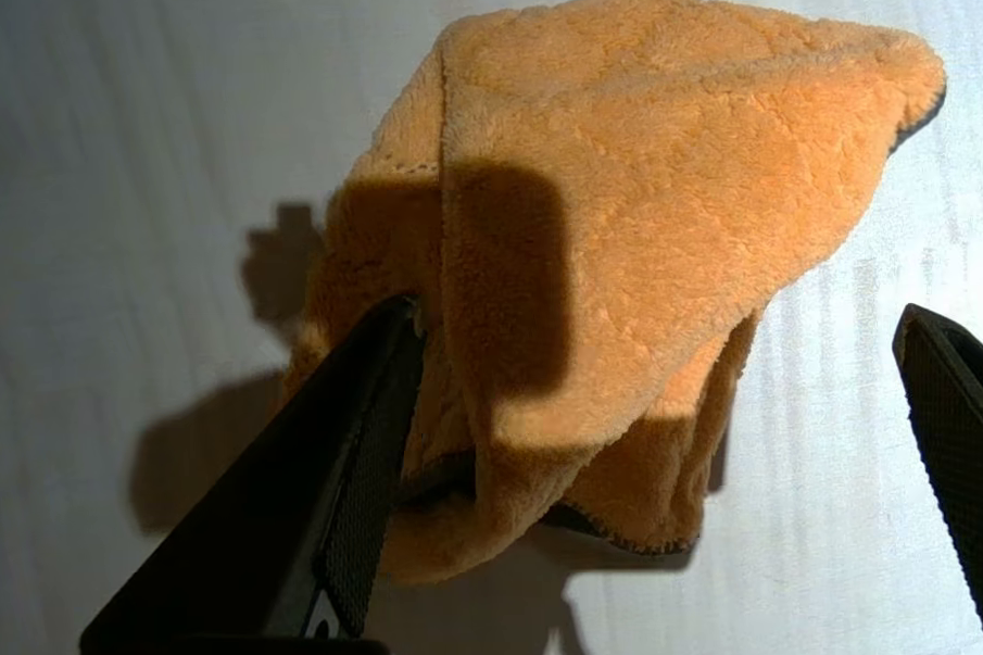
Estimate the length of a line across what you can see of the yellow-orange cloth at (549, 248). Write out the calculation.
True span ≈ 11.4 cm
Opposite edges: (369, 147), (747, 360)
Span in pixels = √((747 − 369)² + (360 − 147)²) = 434 px
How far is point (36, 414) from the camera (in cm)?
20.5
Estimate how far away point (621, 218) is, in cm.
14.1
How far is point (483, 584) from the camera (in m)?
0.23
